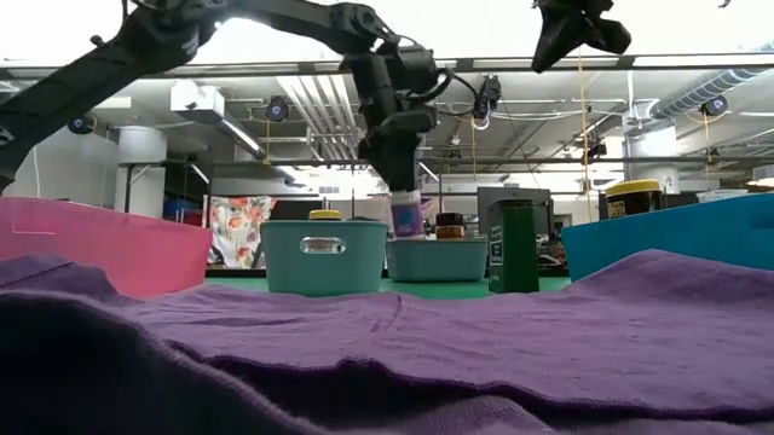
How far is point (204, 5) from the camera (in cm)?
46.5
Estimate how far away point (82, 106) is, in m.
0.439
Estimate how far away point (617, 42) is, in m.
0.502
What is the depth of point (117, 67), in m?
0.438
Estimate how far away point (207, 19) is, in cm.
52.6
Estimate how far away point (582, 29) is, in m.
0.481
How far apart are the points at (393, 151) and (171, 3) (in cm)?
31.7
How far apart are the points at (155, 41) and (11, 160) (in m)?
0.193
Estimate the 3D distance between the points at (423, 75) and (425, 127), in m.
0.138
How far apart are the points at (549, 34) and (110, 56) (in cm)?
51.2
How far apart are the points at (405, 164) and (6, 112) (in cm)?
44.6
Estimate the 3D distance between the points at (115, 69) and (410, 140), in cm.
35.8
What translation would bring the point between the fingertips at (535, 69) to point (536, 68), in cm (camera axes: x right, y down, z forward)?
-0.1, 0.1, -0.7
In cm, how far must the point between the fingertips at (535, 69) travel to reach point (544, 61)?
1.6
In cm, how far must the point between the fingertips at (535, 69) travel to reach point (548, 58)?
2.1
